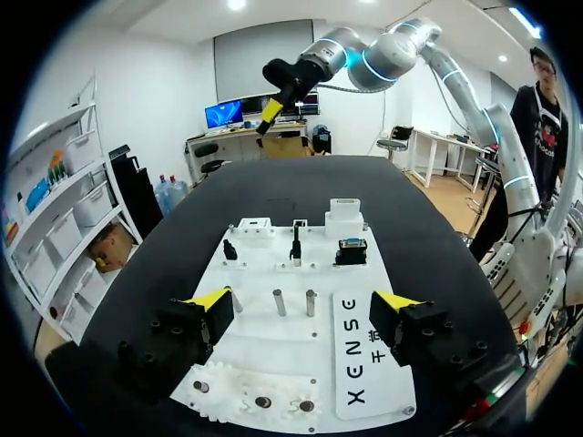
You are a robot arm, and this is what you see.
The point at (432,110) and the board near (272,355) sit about 299.8 centimetres from each other.
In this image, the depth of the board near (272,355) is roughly 15.2 centimetres.
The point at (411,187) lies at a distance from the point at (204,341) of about 56.6 centimetres.
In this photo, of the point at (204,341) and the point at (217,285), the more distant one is the point at (217,285).
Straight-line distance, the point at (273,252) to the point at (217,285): 9.6 centimetres.
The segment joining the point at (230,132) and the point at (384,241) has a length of 253.9 centimetres.
